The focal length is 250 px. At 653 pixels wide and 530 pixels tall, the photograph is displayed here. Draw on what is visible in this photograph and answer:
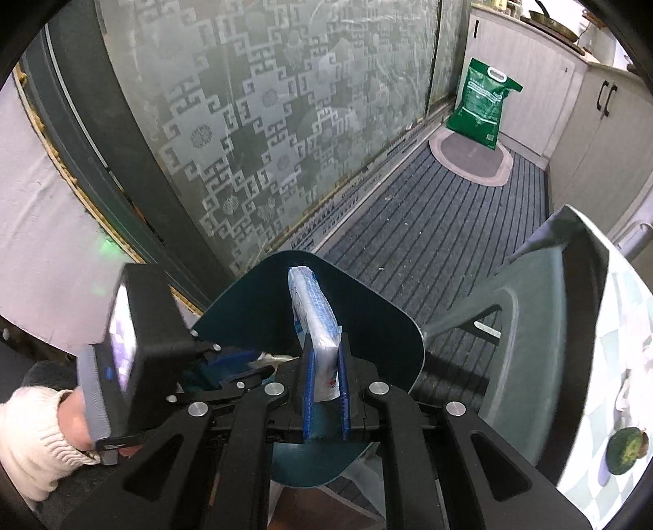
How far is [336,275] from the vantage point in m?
0.290

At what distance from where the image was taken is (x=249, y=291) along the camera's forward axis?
30.7cm

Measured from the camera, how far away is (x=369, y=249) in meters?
0.637

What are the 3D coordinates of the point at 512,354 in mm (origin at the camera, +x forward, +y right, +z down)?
(131, 129, 55)

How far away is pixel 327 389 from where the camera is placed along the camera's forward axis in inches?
4.89

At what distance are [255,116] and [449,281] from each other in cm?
55.7

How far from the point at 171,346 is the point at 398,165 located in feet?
2.667

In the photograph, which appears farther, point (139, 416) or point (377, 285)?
point (377, 285)

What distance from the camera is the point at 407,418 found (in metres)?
0.063

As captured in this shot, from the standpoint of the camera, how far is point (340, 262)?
0.621 m

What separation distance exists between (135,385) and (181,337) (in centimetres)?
3.7

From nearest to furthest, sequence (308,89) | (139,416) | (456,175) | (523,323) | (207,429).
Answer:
(207,429) < (139,416) < (523,323) < (308,89) < (456,175)

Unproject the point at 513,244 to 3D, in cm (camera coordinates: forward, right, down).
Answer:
(62.9, 59.5, -9.7)

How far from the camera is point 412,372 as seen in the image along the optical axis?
0.792 ft

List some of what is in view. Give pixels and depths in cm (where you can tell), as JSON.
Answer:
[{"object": "frosted patterned glass door", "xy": [265, 122]}, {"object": "blue-and-white tissue packet", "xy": [314, 309], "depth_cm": 12.6}, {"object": "grey chair", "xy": [543, 326]}, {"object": "checked tablecloth", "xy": [620, 367]}]

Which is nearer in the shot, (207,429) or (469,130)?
(207,429)

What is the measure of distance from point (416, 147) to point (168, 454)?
1.000 metres

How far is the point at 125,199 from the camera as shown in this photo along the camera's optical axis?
0.178 meters
